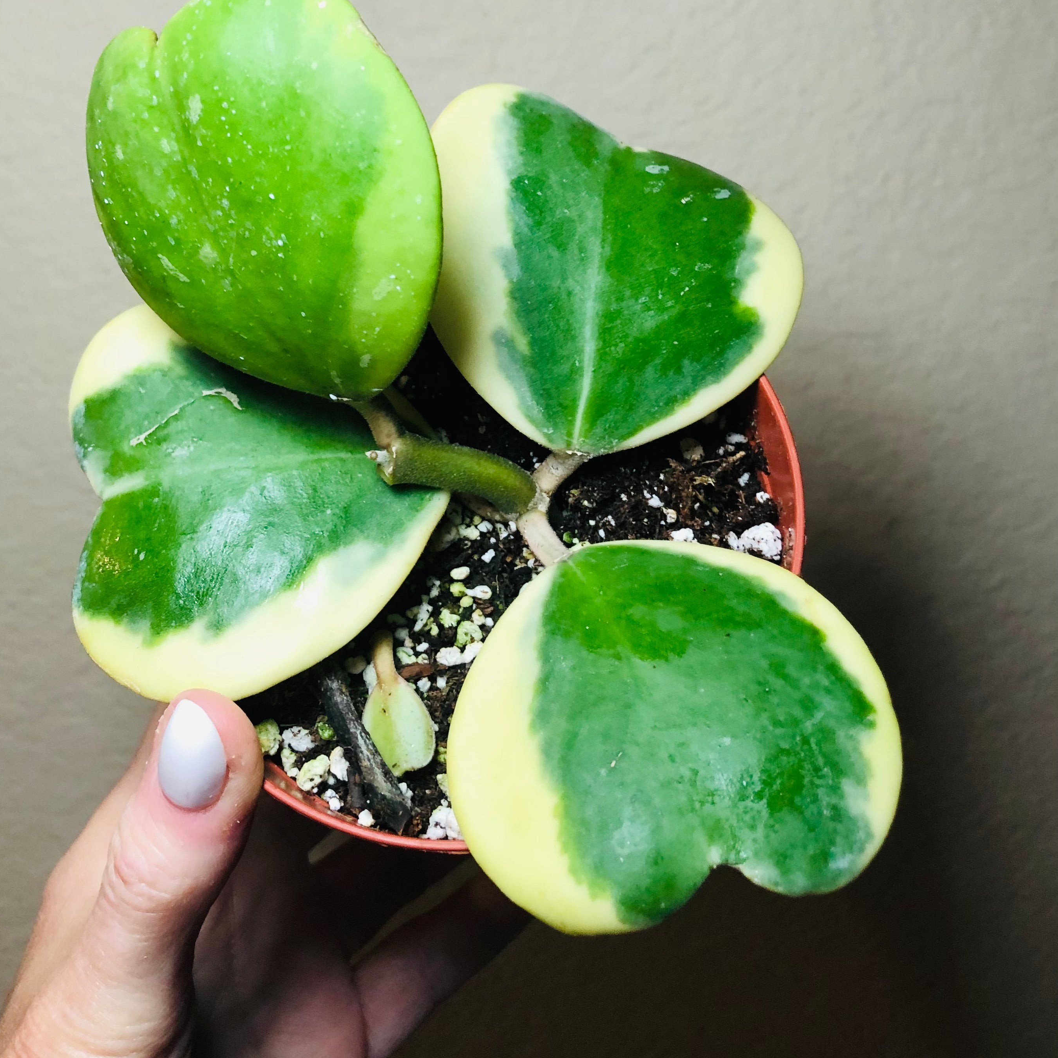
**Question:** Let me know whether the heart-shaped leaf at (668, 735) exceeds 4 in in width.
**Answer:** no

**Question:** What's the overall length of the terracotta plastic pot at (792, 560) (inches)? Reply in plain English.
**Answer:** The longest measurement of the terracotta plastic pot at (792, 560) is around 4.0 in.

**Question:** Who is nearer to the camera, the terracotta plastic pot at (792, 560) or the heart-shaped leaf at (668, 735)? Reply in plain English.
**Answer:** Between the terracotta plastic pot at (792, 560) and the heart-shaped leaf at (668, 735), the one more in the foreground is the heart-shaped leaf.

